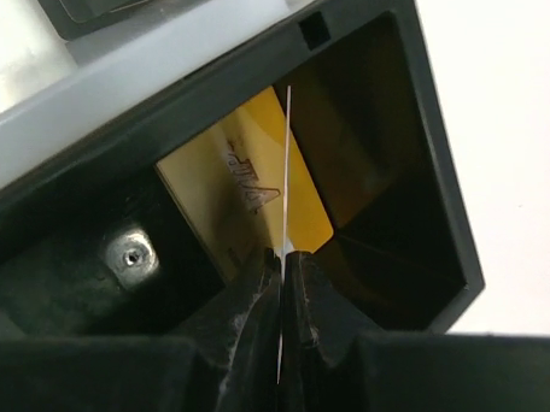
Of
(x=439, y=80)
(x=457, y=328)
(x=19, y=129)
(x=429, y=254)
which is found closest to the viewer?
(x=19, y=129)

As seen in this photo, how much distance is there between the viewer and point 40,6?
0.141 metres

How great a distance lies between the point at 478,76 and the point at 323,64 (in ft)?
0.543

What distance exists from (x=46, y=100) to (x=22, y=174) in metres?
0.013

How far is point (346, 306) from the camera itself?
0.093m

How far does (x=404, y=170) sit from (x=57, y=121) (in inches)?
4.26

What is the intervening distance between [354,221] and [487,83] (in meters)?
0.152

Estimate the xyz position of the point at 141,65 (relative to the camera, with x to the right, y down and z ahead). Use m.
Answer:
(-0.025, -0.026, 0.088)

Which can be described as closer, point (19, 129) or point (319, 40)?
point (19, 129)

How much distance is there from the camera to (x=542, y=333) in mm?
399

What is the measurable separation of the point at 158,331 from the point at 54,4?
0.386 ft

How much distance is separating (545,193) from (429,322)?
248 mm

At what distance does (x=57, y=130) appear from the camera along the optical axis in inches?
3.25

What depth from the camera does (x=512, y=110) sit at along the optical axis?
302 mm

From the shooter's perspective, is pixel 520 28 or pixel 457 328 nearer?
pixel 520 28

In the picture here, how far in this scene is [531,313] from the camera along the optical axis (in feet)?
1.246

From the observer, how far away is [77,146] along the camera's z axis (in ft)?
0.273

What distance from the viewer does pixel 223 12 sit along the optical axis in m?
0.094

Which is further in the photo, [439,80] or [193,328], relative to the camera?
[439,80]

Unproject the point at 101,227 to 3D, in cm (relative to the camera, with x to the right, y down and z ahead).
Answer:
(-5.8, 0.7, 16.1)

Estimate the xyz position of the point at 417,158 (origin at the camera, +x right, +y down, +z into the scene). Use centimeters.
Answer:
(4.5, -1.5, 14.7)

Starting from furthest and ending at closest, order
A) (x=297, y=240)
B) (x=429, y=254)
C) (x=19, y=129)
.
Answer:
(x=297, y=240), (x=429, y=254), (x=19, y=129)

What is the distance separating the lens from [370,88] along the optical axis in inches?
5.58
